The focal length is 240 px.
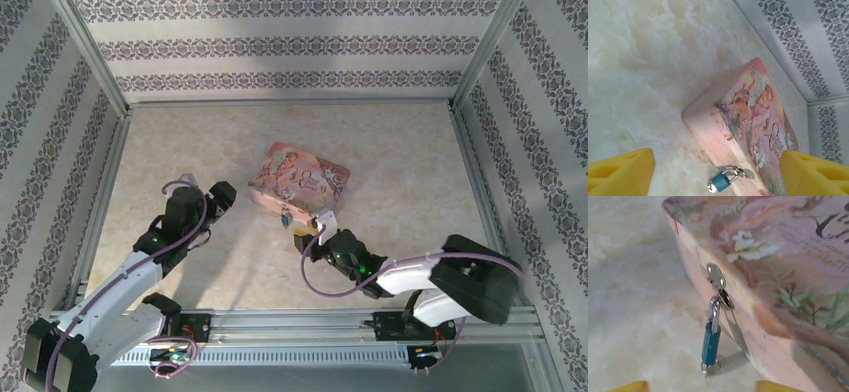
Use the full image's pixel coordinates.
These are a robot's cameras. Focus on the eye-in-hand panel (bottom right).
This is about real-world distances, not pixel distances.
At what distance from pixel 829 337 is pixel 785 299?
2.7 cm

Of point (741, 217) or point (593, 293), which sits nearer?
point (741, 217)

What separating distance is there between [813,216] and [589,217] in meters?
0.44

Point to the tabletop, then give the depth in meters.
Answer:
[595, 292], 0.284 meters

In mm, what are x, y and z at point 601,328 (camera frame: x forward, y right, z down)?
(240, -121, 36)

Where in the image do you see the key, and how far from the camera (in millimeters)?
(710, 367), 193 millimeters

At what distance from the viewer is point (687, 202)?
8.57 inches

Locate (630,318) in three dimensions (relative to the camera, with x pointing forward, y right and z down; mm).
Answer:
(245, -91, 26)

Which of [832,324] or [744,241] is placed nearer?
[832,324]

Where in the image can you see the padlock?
[711, 343]

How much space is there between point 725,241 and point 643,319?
0.13 meters

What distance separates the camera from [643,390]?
0.08m

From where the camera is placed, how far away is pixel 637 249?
13.40 inches

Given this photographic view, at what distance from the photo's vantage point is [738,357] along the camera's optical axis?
19.6cm

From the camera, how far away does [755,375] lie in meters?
0.18

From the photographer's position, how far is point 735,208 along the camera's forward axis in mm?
196

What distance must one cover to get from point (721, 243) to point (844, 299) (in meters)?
0.08

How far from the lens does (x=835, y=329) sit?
4.09 inches

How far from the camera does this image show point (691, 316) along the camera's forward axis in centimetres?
23.6

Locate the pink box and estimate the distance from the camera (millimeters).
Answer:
(793, 224), 167 millimeters

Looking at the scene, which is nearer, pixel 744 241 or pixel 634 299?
pixel 744 241
